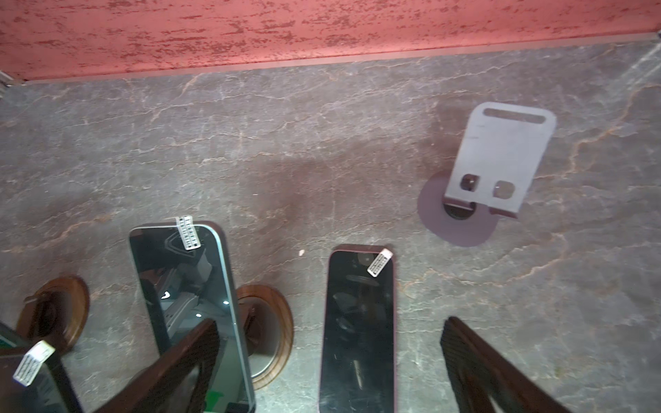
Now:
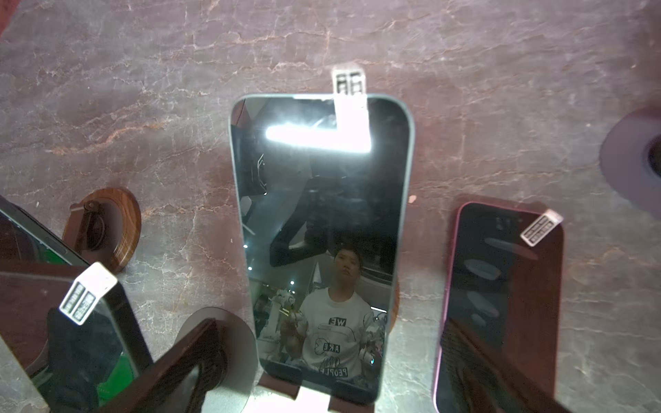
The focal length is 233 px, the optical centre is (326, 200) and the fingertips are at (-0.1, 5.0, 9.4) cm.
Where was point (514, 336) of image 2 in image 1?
[367, 345]
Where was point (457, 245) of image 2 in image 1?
[328, 283]
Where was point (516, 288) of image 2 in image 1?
[367, 309]
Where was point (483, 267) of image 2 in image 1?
[345, 297]
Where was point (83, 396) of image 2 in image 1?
out of view
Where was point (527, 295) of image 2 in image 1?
[374, 313]
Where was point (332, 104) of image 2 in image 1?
[177, 229]
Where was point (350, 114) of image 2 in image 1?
[187, 234]
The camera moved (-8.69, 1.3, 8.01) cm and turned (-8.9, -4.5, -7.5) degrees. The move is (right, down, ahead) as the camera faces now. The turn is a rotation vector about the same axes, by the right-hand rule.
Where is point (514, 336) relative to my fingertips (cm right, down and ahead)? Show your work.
Same point in image 1: (367, 345)
Lens distortion: small
Without the rotation = (367, 345) rotated by (8.9, 4.5, 7.5) degrees = (366, 305)
Disparity in x = 366 - 514 = -148 px
Pixels from centre = 366 - 326 = 40 px
Depth = (focal length * move right - pixels from centre * move ahead) / disparity = (233 * (-8.69) - 40 * 8.01) / (-148) = (-2024.77 - 320.4) / (-148) = -2345.17 / (-148) = 15.8 cm
Right of the camera ~ 12.8 cm
Down from the camera ~ 8.7 cm
Offset = (right, down, depth) - fingertips = (12.8, 8.7, 15.8) - (-0.1, 5.0, 9.4) = (12.9, 3.7, 6.4) cm
Between the fingers? no
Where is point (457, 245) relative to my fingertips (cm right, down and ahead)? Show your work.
Same point in image 1: (328, 283)
Lens distortion: small
Without the rotation = (328, 283) rotated by (8.9, 4.5, 7.5) degrees = (338, 245)
Disparity in x = 338 - 457 = -119 px
Pixels from centre = 338 - 326 = 12 px
Depth = (focal length * move right - pixels from centre * move ahead) / disparity = (233 * (-8.69) - 12 * 8.01) / (-119) = (-2024.77 - 96.12) / (-119) = -2120.89 / (-119) = 17.8 cm
Right of the camera ~ 10.0 cm
Down from the camera ~ 3.2 cm
Offset = (right, down, depth) - fingertips = (10.0, 3.2, 17.8) - (-0.1, 5.0, 9.4) = (10.1, -1.8, 8.4) cm
Between the fingers? no
